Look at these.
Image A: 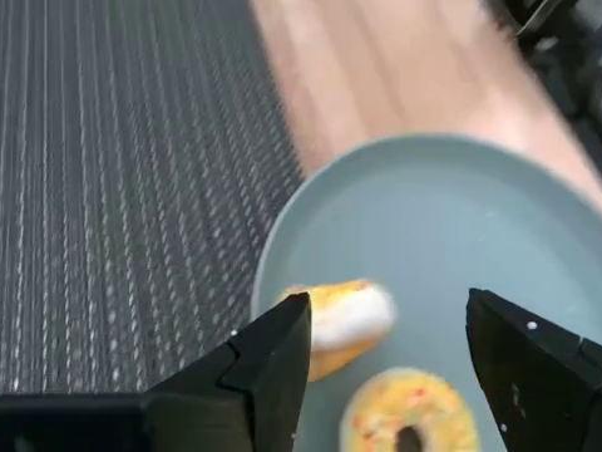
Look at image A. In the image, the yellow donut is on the right.
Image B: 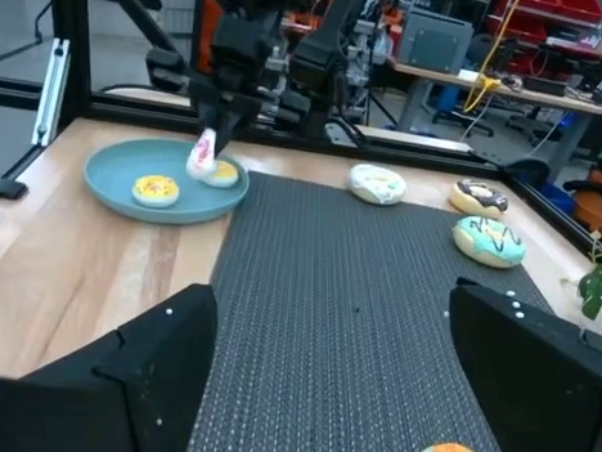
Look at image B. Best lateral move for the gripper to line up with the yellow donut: left.
